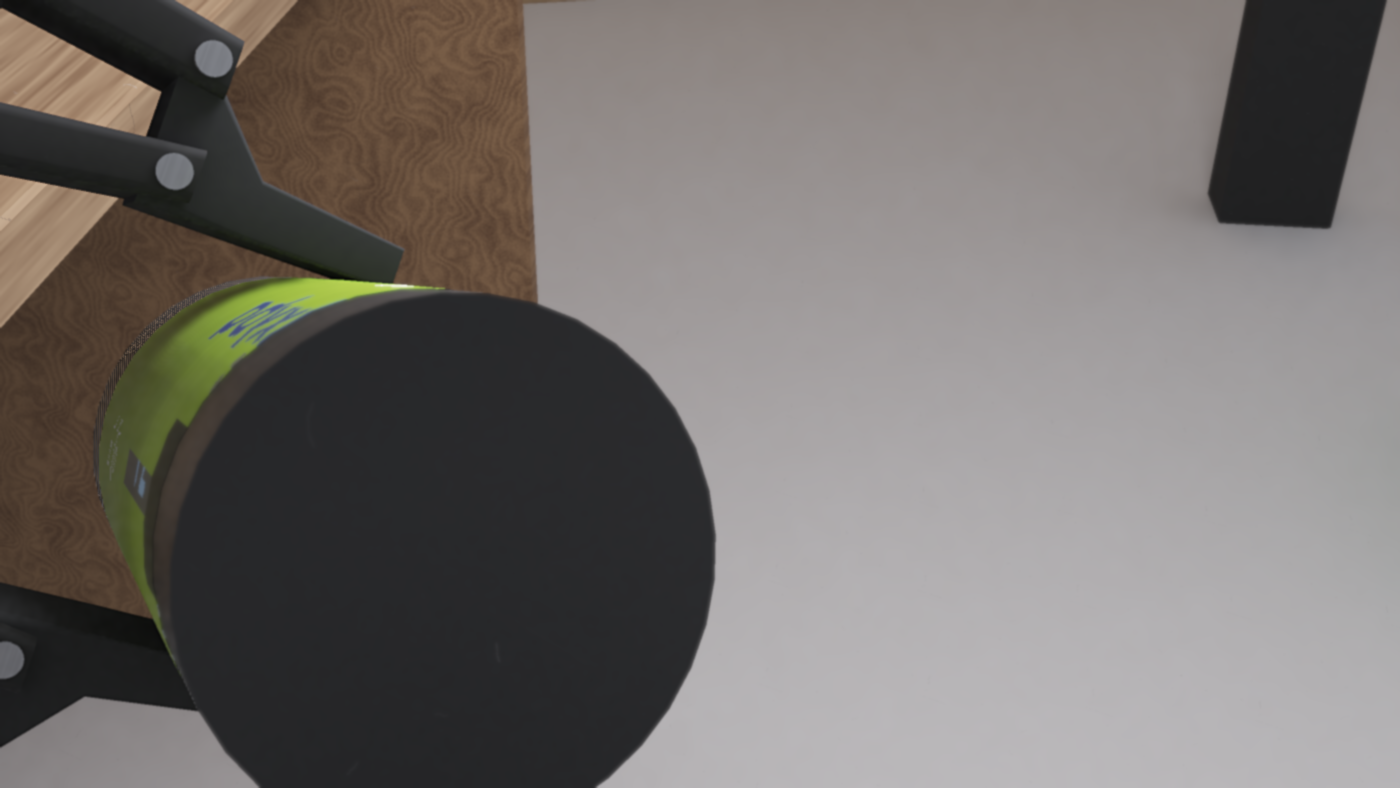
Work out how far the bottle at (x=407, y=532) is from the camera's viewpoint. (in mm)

153

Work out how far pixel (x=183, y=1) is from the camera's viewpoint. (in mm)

646

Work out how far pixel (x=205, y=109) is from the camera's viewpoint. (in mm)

207

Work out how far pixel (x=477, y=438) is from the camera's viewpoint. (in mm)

155

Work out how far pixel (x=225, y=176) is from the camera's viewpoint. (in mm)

209

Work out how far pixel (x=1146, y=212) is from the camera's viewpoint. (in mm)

2483

